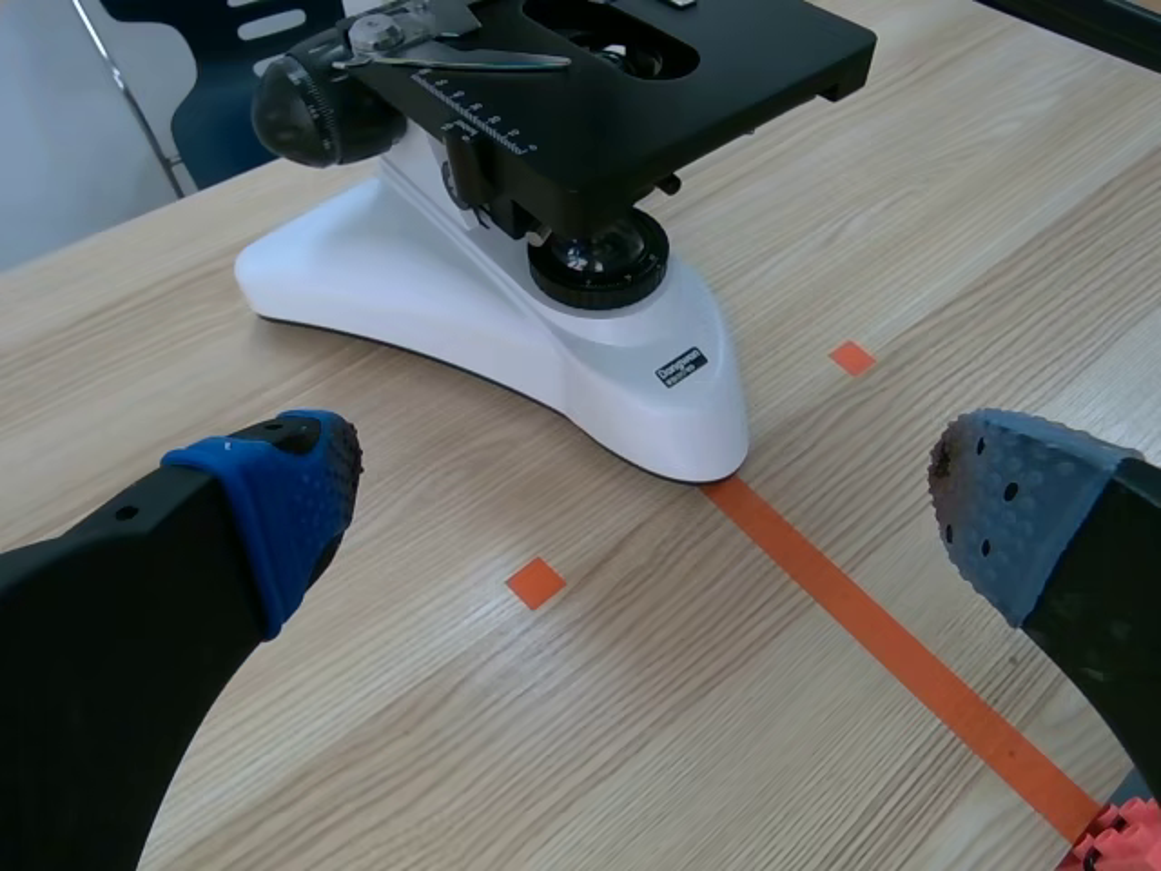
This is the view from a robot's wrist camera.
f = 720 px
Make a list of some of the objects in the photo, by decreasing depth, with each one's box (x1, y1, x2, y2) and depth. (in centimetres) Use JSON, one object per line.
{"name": "dark blue chair", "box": [100, 0, 345, 189], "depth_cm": 108.8}
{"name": "orange tape square", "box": [829, 341, 876, 377], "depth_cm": 39.4}
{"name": "white and black microscope", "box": [236, 0, 876, 483], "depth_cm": 34.4}
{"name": "orange tape square", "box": [508, 557, 566, 610], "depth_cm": 32.0}
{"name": "orange tape strip", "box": [704, 477, 1101, 842], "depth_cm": 26.8}

